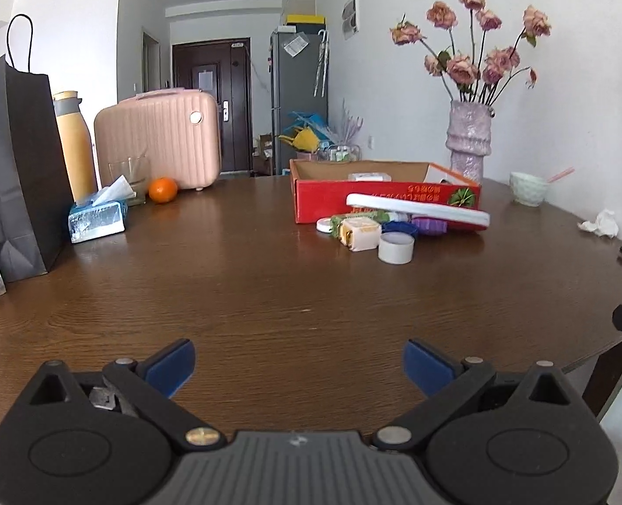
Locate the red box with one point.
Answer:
(324, 196)

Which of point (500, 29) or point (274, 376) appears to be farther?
point (500, 29)

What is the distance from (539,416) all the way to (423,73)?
1638 mm

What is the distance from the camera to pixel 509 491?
0.037 m

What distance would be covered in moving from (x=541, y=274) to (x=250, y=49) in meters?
4.900

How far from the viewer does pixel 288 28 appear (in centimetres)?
267.3

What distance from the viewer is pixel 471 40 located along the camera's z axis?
3.069 feet

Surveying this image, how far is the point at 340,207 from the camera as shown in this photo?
1.661ft

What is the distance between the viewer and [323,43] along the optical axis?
2773mm

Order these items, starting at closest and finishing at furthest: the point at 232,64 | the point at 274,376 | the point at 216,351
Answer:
the point at 274,376
the point at 216,351
the point at 232,64

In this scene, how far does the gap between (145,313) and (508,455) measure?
31.1cm

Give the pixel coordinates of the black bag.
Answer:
[9,165]

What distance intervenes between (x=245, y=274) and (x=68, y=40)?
3.184 meters

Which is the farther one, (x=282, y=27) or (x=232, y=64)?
(x=232, y=64)

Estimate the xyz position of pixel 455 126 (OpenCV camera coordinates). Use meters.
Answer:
(0.397, -0.346, 0.791)

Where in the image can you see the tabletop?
(258, 297)

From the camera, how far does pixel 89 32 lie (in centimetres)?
186.7

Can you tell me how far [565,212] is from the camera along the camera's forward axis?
2.134ft

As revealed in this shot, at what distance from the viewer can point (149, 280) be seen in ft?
1.133

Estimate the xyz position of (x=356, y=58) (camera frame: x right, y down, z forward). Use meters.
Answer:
(0.351, -1.467, 2.159)
